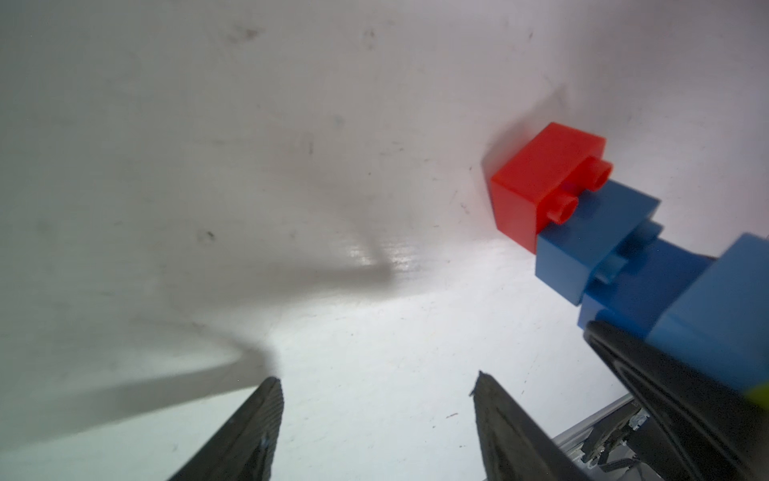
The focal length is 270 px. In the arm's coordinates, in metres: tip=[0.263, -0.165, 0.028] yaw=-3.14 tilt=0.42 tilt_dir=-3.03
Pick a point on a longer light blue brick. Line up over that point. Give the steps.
Longer light blue brick: at (586, 249)
Where the gripper would land: (362, 347)
Error right in the image ≈ 0.067 m
Error up in the image ≈ 0.045 m
Image right, in the arm's axes = (cos(yaw), sin(yaw)) = (cos(-3.14), sin(-3.14)) = (-1.000, -0.002)
Image up, in the arm's axes = (-sin(yaw), cos(yaw)) = (0.002, -1.000)
Move = error right × image right + error up × image up = 0.067 × (-1.000, -0.002) + 0.045 × (0.002, -1.000) = (-0.067, -0.045) m
Target = tip + move = (0.263, -0.165) + (-0.067, -0.045) = (0.196, -0.210) m
Length of the move = √((-0.067)² + (-0.045)²) = 0.081 m
Lined up before moving (within 0.02 m)? 0.081 ≥ 0.02, so no
